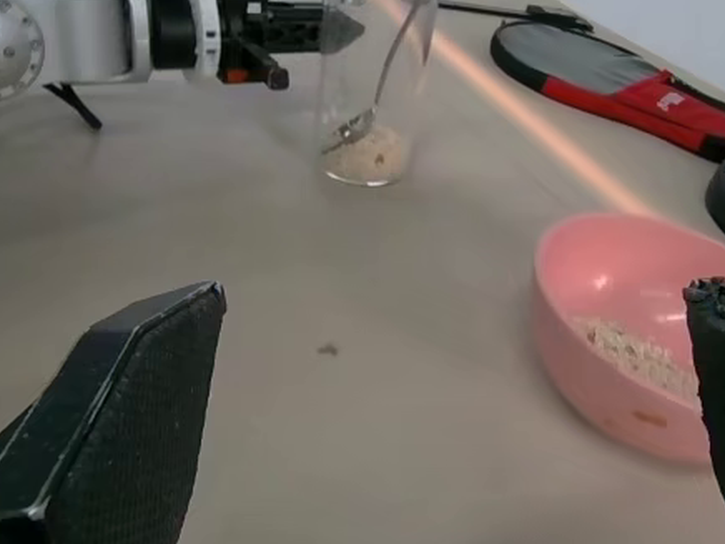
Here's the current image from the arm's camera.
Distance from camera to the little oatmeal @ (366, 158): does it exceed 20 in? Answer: no
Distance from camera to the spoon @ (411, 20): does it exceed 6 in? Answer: yes
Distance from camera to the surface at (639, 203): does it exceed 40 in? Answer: no
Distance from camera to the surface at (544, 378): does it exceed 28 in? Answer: no
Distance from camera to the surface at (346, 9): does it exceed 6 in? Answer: yes
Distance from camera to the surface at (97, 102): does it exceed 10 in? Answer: yes
